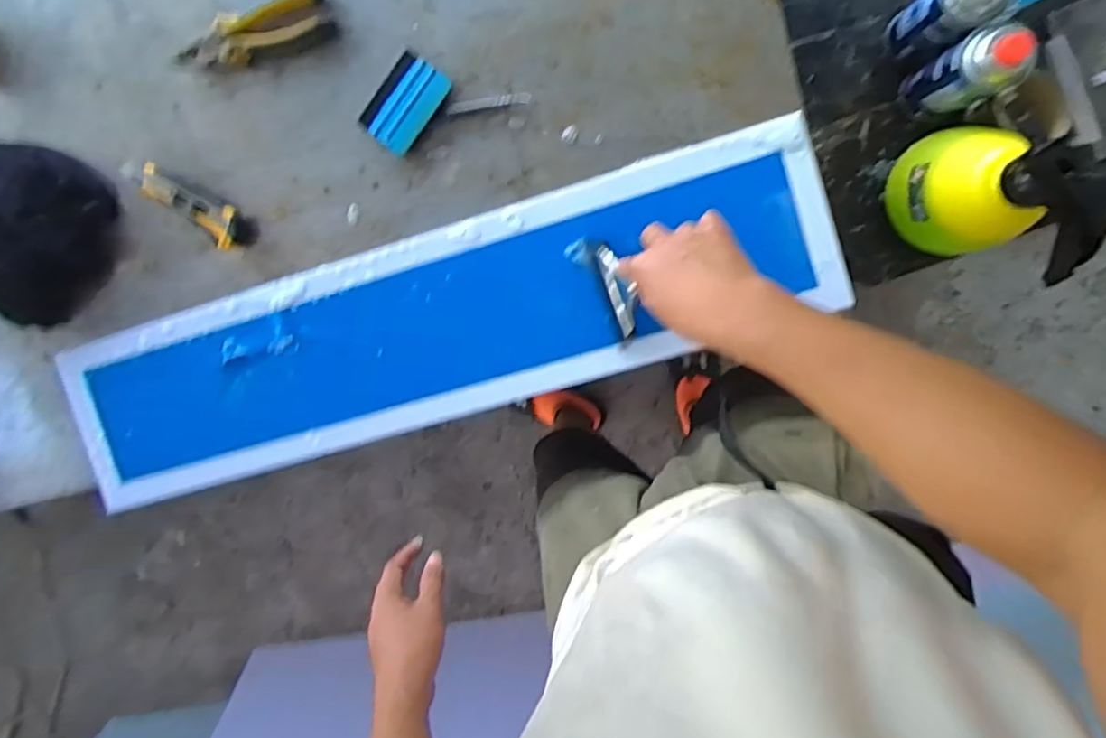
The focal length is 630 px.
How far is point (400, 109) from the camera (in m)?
0.68
